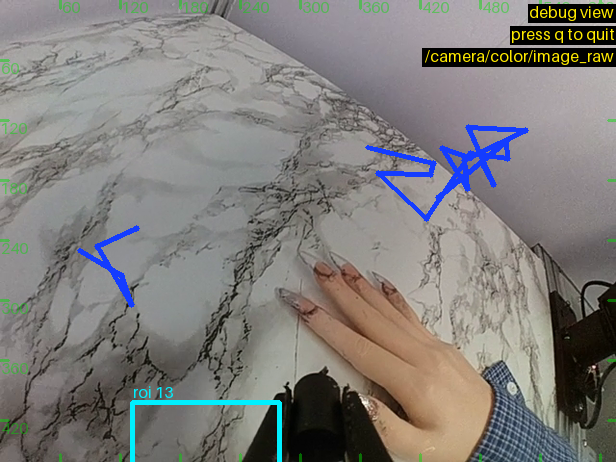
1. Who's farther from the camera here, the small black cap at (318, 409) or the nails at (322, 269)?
the nails
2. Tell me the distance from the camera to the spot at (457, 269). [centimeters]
29.6 cm
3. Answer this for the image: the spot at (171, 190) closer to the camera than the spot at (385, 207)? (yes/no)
yes
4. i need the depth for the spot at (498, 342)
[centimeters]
26.0 cm
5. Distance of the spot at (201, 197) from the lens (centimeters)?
21.0 cm
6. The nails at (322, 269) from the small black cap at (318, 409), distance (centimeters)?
11.8 cm
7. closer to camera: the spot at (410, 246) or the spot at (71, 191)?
the spot at (71, 191)
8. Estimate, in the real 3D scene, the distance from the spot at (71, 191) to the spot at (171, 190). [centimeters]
6.8 cm
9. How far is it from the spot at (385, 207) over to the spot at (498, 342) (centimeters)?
16.9 cm
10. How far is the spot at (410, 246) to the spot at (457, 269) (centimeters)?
6.1 cm
